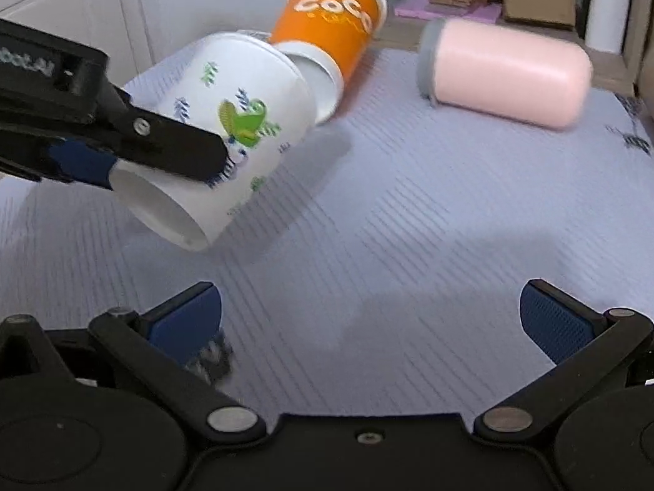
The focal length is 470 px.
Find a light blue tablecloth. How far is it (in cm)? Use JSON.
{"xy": [438, 216], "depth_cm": 24.2}
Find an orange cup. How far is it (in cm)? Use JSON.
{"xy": [331, 22], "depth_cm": 31.6}
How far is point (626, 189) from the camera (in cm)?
25.2
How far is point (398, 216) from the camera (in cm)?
24.3
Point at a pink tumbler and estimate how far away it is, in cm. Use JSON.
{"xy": [506, 72], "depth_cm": 28.8}
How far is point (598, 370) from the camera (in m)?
0.066
